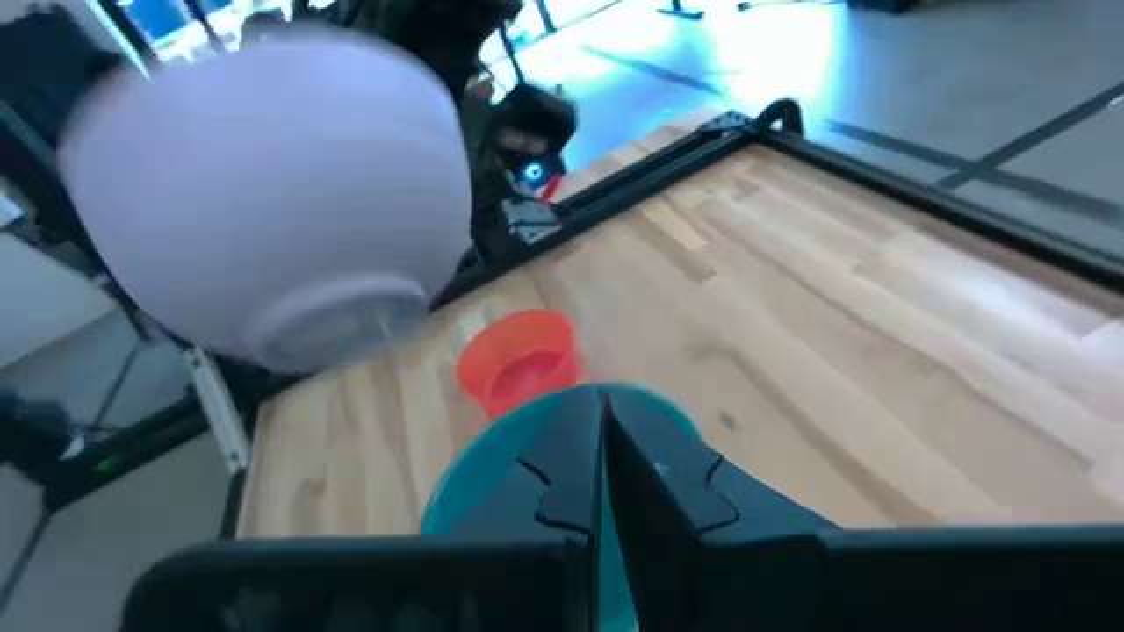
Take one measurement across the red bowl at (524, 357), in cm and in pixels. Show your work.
Actual size ≈ 11.7 cm
Edges: (459, 382), (574, 335)
Size in the image = √((574 − 459)² + (382 − 335)²) = 124 px
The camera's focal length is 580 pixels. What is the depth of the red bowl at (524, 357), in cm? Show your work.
Depth = focal length × actual size / size in the image = 580 × 11.7 / 124 = 54.7 cm
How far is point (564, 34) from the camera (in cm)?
478.9
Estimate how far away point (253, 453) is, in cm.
64.1
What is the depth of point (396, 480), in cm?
52.6
